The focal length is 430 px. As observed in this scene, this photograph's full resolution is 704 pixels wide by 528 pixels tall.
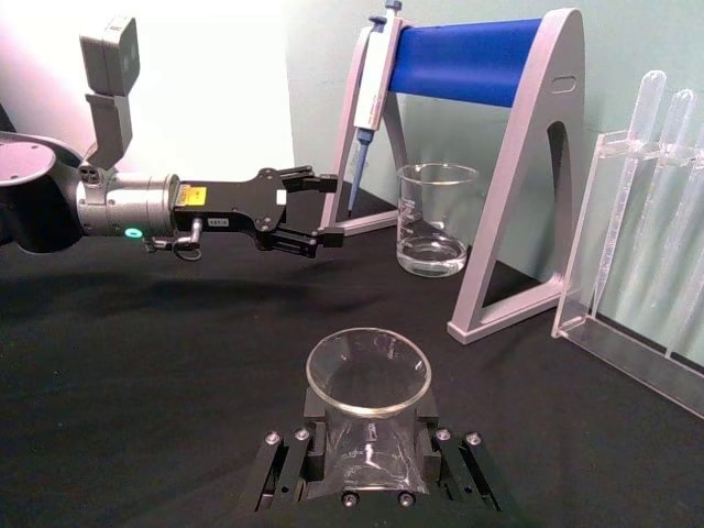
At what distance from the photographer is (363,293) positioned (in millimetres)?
481

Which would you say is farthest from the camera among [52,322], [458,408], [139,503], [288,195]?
[288,195]

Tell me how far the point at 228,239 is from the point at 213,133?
48.6 centimetres

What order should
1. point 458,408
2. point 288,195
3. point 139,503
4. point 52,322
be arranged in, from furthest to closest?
1. point 288,195
2. point 52,322
3. point 458,408
4. point 139,503

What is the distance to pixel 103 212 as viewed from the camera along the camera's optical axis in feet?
1.162

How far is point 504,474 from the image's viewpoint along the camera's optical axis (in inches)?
10.89

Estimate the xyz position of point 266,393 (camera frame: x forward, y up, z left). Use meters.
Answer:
(0.346, -0.103, 0.066)

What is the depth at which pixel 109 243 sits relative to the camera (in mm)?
616

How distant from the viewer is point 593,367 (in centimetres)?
36.3

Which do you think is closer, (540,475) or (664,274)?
(540,475)

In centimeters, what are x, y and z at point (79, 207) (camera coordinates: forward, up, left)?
(35.0, 4.6, 21.9)

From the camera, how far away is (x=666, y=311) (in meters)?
0.376

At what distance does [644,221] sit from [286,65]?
849mm

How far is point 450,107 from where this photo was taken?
1.853 feet

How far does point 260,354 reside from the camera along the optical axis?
38.8 cm

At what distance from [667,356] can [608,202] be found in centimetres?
13.7

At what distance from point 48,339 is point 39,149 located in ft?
0.602

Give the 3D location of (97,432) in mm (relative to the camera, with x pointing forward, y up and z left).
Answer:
(314, -124, 184)

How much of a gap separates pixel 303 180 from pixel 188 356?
19.5 cm

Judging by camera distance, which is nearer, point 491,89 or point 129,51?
point 129,51

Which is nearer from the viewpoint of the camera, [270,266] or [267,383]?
[267,383]

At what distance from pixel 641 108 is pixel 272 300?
1.207ft

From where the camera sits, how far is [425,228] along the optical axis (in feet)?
1.612
